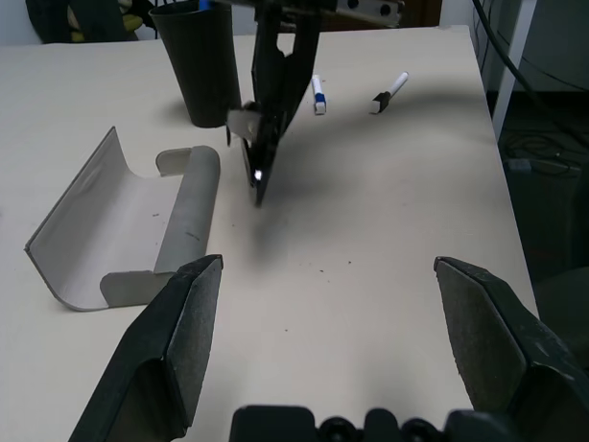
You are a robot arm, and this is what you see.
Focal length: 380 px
Give the depth of the black cup at x=197, y=62 relative to the camera.
It's about 35.9 cm away.

What depth would a depth sensor at the camera report for the spot at pixel x=250, y=271?
About 23.5 cm.

Find the depth of the spot at pixel x=78, y=408.
17.6 cm.

What distance separates the spot at pixel x=282, y=147 from the camera?
Close to 35.8 cm.

How much distance lies between the spot at pixel x=250, y=271 and the black cup at x=197, y=62, point to point?
I'd say 23.1 cm.

